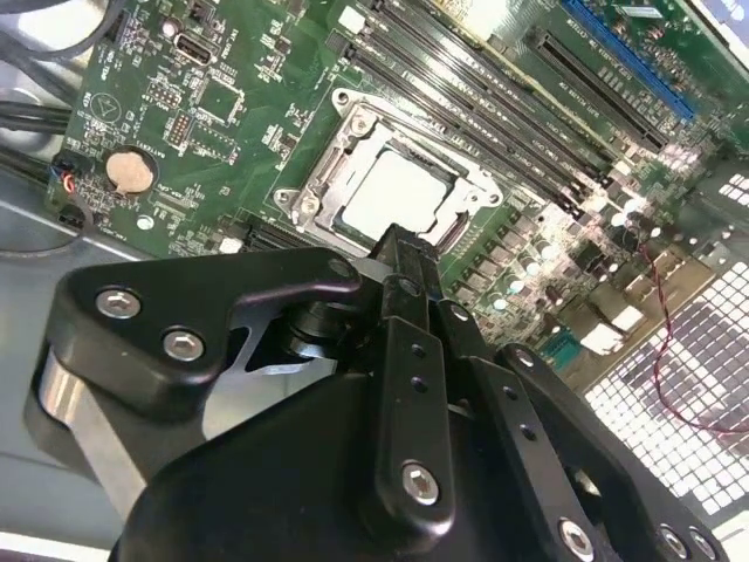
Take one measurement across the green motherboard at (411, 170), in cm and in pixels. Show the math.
Actual size ≈ 32.3 cm
Opposite edges: (74, 170), (709, 170)
Apparent size = 709 - 74 = 635 px
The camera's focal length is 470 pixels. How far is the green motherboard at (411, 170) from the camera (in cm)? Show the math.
Depth = focal length · actual size / apparent size = 470 · 32.3 / 635 = 23.9 cm
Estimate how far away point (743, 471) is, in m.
0.204
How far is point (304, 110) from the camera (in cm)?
21.3
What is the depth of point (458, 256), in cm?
26.6
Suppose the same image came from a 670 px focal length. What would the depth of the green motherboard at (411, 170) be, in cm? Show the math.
Depth = focal length · actual size / apparent size = 670 · 32.3 / 635 = 34.1 cm
